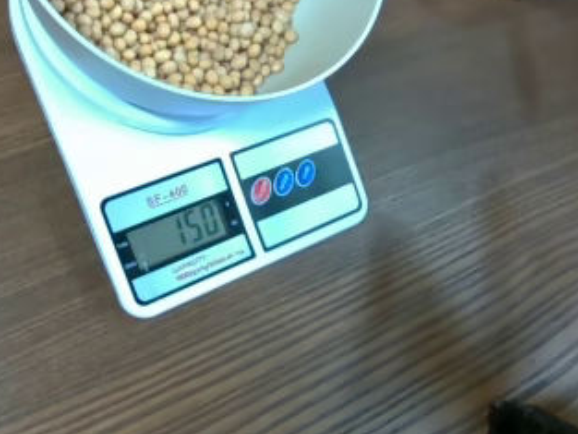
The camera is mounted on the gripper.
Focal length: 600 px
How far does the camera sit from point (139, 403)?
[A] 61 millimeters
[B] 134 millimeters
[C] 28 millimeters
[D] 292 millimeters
[D] 292 millimeters
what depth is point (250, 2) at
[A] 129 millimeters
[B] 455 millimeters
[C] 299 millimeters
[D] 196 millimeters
[C] 299 millimeters
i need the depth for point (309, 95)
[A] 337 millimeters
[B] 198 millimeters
[A] 337 millimeters
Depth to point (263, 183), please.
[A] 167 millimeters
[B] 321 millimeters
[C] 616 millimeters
[B] 321 millimeters
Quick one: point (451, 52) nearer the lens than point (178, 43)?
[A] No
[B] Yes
[A] No
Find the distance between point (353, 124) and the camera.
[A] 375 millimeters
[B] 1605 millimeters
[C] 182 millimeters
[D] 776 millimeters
[A] 375 millimeters
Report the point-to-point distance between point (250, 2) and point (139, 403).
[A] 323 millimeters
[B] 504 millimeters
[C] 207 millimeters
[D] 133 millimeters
[C] 207 millimeters
